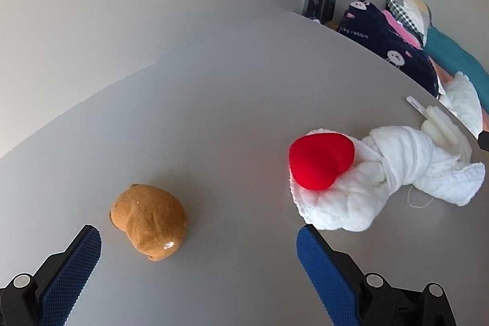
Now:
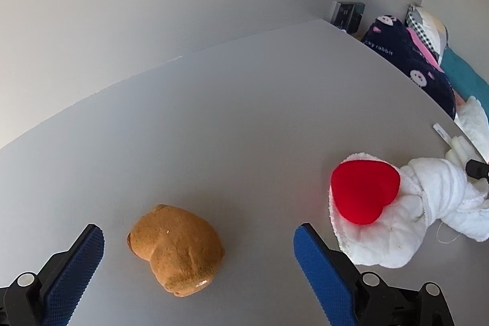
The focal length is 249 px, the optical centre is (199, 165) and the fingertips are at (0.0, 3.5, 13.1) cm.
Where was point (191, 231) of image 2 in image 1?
[156, 200]
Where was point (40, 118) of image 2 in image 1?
[38, 125]
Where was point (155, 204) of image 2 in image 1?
[130, 184]
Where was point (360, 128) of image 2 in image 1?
[325, 108]
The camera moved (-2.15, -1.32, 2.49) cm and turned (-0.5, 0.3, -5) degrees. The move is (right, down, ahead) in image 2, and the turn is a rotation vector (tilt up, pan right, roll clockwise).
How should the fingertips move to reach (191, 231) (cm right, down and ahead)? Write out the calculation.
Same point in image 1: (156, 200)
Lens distortion: small
Corrected for the turn = (156, 200) rotated by (0.5, -0.3, 5) degrees = (152, 194)
Disparity in x = 152 - 191 = -39 px
Pixels from centre = 152 - 199 = -47 px
Depth = (focal length × move right - pixels from centre × move ahead) / disparity = (249 × (-2.15) - (-47) × 2.49) / (-39) = (-535.35 - (-117.03)) / (-39) = -418.32 / (-39) = 10.7 cm
Right of the camera = (x - centre x) × depth / focal length = (191 - 199) × 10.7 / 249 = -0.3 cm
Down from the camera = (y - centre y) × depth / focal length = (231 - 165) × 10.7 / 249 = 2.8 cm
Offset = (right, down, depth) - fingertips = (-0.3, 2.8, 10.7) - (0.0, 3.5, 13.1) = (-0.3, -0.7, -2.4) cm
Is that point where the fingertips would close? maybe
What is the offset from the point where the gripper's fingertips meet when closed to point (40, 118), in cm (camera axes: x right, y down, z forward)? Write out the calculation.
Same point in image 1: (38, 125)
Lens distortion: too large to triangulate
Depth ≈ 16.8 cm
Right of the camera ≈ -12.8 cm
Down from the camera ≈ -3.8 cm
Offset = (right, down, depth) - fingertips = (-12.8, -3.8, 16.8) - (0.0, 3.5, 13.1) = (-12.8, -7.3, 3.7) cm
Is that point where the fingertips would close? no
